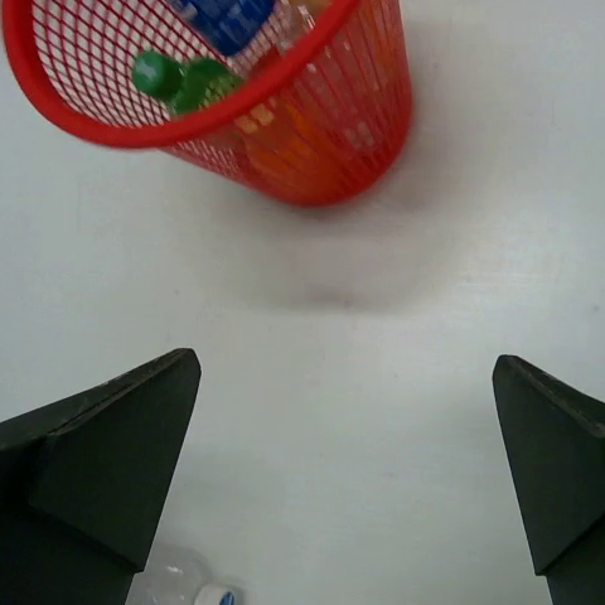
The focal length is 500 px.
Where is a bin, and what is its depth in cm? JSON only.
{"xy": [338, 85], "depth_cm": 29.1}
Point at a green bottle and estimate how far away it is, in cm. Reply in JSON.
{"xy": [193, 85], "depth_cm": 38.5}
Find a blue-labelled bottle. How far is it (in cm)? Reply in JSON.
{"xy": [227, 24], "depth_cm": 36.2}
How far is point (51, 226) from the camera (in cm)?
57.2
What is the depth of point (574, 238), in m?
0.39
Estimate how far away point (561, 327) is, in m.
0.39
